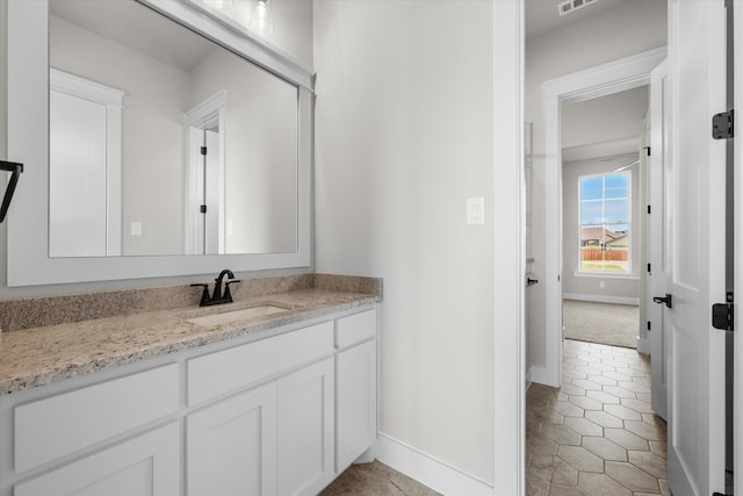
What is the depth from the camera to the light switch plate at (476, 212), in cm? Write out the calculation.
Edge pixels: (475, 197), (475, 225)
Real size parallel to the image plane ≈ 13.2 cm
Size in the image = 225 − 197 = 28 px
Focal length ≈ 330 px
Depth = focal length × real size / size in the image = 330 × 13.2 / 28 = 155.6 cm
